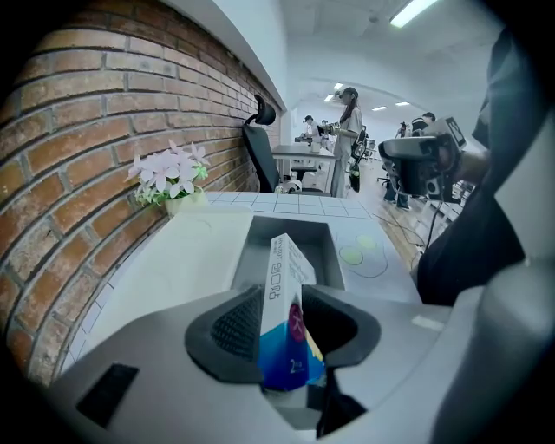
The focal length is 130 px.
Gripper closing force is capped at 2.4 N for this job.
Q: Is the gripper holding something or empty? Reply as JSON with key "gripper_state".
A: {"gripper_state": "holding something"}
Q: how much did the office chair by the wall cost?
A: I can't tell the chair's price from a photo.
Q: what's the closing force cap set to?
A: The closing force is capped at 2.4 N.
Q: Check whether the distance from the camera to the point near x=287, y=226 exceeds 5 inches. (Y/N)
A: Y
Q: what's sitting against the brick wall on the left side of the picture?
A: pale pink flowers with green leaves
